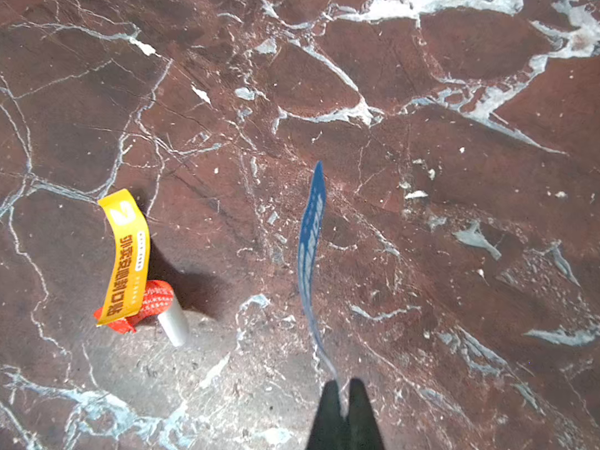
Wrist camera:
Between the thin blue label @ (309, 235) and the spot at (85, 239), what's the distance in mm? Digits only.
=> 136
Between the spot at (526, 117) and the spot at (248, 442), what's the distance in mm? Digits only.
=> 224
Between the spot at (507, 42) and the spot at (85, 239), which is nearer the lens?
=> spot at (507, 42)
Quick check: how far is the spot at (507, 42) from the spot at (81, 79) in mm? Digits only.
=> 271
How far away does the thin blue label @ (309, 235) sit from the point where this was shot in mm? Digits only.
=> 212
